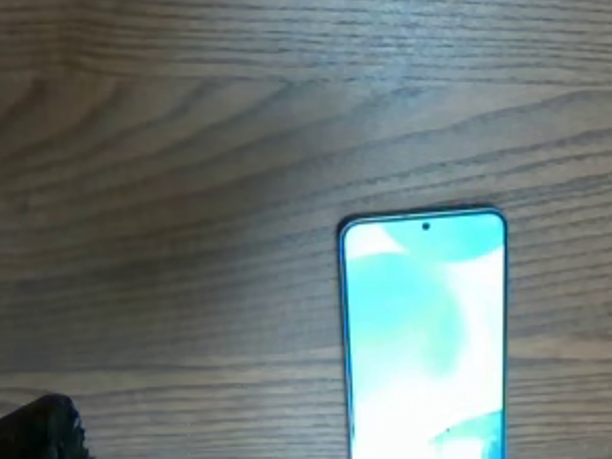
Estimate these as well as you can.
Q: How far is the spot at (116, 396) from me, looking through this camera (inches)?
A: About 12.1 inches from the camera.
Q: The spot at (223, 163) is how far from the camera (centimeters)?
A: Roughly 28.3 centimeters.
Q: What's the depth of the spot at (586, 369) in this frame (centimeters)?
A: 32.2 centimeters, roughly.
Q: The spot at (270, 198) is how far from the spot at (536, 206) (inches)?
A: ~4.7 inches
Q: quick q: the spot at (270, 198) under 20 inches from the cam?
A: Yes.
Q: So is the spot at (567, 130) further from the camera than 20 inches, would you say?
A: No.
